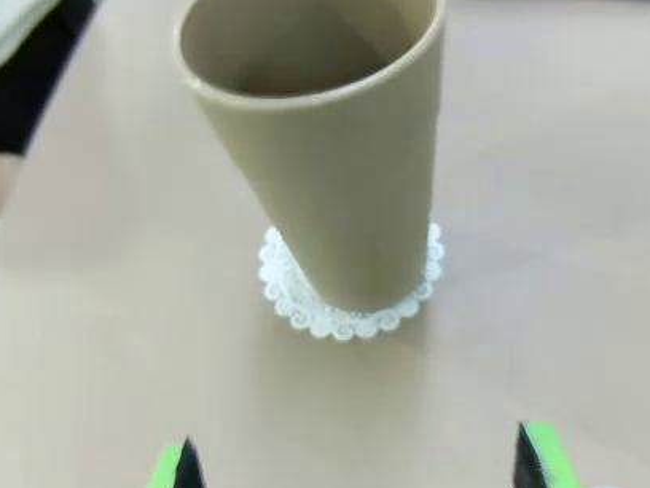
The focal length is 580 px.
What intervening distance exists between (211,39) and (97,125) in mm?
248

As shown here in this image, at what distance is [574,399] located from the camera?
9.85 inches

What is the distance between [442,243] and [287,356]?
100 mm

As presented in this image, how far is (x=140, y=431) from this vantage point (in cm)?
28.1

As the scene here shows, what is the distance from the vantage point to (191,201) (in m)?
0.348

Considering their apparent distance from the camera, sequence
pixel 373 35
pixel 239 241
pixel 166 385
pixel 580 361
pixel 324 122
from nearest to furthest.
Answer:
pixel 324 122, pixel 373 35, pixel 580 361, pixel 166 385, pixel 239 241

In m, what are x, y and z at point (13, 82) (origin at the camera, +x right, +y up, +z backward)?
(-0.363, 0.189, -0.593)

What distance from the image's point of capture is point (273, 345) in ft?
0.959

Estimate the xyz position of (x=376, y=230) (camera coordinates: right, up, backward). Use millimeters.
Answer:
(19, 5, -217)

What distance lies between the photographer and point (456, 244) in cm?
30.2

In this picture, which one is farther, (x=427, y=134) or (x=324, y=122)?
(x=427, y=134)

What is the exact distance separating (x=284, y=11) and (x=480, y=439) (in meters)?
0.202

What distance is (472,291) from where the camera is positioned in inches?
11.31

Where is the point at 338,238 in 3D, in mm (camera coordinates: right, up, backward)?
(5, 2, -217)

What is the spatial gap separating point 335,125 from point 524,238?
176 millimetres

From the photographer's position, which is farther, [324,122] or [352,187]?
[352,187]

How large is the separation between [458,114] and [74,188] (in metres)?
0.260

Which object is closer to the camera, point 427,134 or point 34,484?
point 427,134

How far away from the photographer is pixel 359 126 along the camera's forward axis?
0.160m

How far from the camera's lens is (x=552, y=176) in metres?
0.313

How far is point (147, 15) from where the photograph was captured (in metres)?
0.465

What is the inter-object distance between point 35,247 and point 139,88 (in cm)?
14.4

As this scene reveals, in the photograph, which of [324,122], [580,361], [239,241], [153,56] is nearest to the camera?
[324,122]
